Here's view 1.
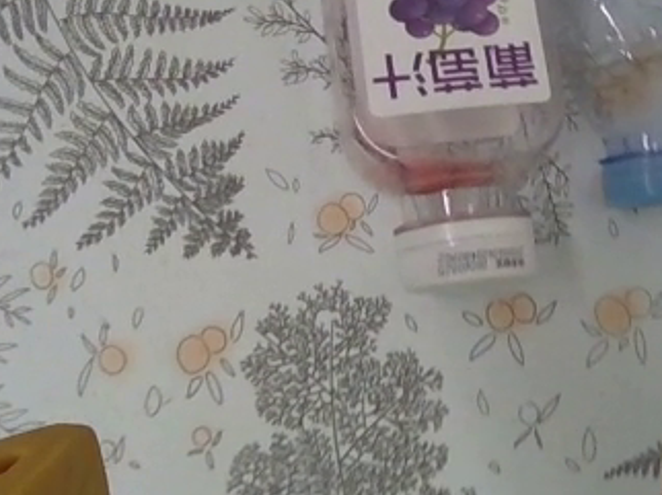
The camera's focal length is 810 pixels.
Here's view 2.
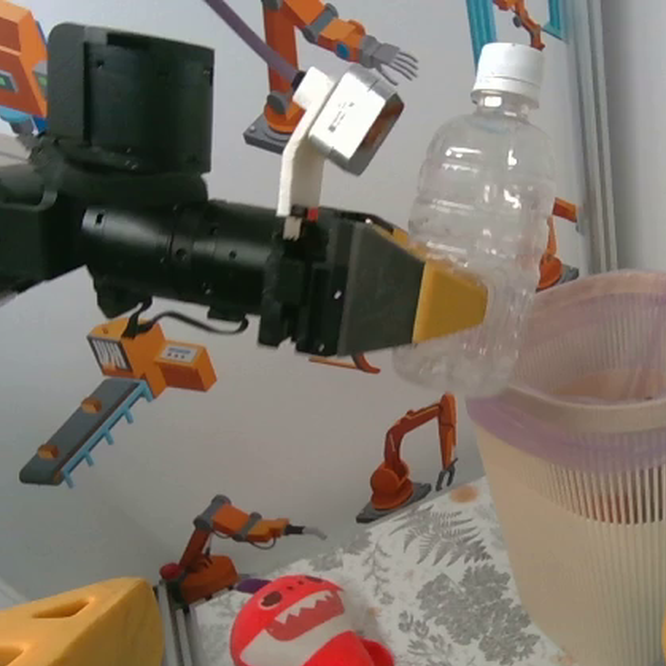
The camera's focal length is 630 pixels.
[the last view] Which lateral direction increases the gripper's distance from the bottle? left
